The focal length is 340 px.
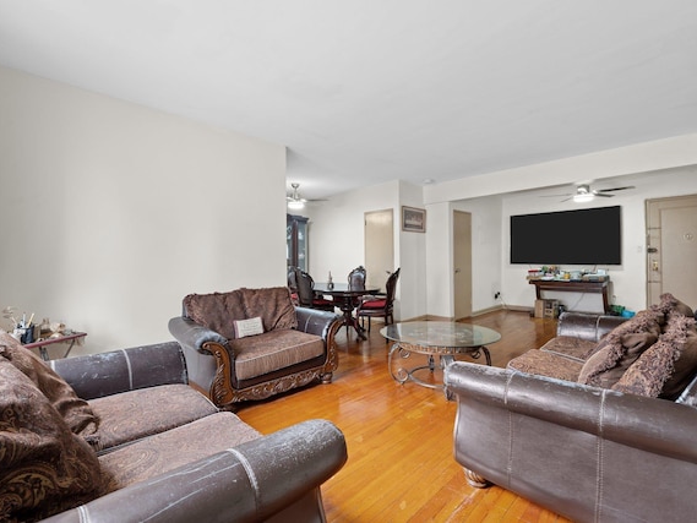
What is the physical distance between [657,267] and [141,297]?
725cm

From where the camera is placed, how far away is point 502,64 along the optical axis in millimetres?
2401

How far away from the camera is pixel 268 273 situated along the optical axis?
395 centimetres

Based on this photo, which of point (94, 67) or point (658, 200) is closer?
point (94, 67)

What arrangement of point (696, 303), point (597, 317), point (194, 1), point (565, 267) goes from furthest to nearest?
point (565, 267) > point (696, 303) > point (597, 317) > point (194, 1)

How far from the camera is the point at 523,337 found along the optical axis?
15.8 ft

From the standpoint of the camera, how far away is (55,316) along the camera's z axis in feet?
8.47

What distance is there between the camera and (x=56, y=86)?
263cm

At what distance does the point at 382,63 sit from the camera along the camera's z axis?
7.76ft

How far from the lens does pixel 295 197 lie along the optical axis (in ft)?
19.1

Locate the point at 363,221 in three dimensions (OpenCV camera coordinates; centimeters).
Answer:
(27, -75, 633)

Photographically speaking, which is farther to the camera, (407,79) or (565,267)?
(565,267)

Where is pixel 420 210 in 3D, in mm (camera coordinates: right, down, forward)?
(1287, -921, 6139)

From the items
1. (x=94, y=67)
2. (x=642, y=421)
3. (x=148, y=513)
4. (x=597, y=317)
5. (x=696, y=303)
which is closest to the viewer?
(x=148, y=513)

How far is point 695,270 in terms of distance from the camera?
17.2 ft

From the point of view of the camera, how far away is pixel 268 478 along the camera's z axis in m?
0.87

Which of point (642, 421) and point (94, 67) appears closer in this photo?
point (642, 421)

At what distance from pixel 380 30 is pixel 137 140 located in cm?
230

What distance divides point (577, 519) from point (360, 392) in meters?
1.73

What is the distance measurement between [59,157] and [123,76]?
2.66 feet

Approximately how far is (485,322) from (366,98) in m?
4.45

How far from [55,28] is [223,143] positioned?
1615 mm

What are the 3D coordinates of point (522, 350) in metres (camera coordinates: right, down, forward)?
(2.09, 1.07, 4.14)
